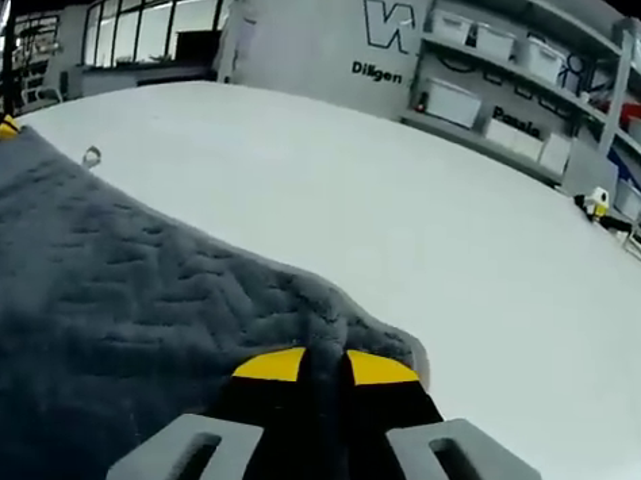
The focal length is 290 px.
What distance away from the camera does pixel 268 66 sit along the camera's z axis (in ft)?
7.544

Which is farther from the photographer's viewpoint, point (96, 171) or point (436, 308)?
point (96, 171)

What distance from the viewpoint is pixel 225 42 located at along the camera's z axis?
197.1cm

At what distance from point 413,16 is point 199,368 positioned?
8.683 feet

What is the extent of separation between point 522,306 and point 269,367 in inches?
7.70

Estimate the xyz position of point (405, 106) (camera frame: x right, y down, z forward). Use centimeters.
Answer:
(72.4, -112.8, 216.7)

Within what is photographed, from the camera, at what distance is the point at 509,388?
11.9cm

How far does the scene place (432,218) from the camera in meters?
0.274

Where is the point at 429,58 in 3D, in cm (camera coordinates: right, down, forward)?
(90.3, -146.9, 187.9)

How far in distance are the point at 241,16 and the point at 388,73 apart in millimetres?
1436

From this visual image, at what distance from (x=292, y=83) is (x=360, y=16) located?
891 mm

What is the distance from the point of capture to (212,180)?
0.823ft

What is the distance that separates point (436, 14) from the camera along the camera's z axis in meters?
1.368

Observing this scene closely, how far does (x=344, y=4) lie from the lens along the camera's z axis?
1862mm

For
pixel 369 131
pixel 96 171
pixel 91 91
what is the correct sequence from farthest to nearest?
pixel 91 91, pixel 369 131, pixel 96 171

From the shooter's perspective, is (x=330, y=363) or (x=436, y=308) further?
(x=436, y=308)

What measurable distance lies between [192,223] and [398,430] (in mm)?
178

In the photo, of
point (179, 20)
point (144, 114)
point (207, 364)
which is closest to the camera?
point (207, 364)

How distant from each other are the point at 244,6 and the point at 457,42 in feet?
6.139

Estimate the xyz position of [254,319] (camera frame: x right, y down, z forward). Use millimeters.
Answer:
(-31, 39, 132)

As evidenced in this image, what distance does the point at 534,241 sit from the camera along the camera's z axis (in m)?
0.288

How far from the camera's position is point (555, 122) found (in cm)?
165.3
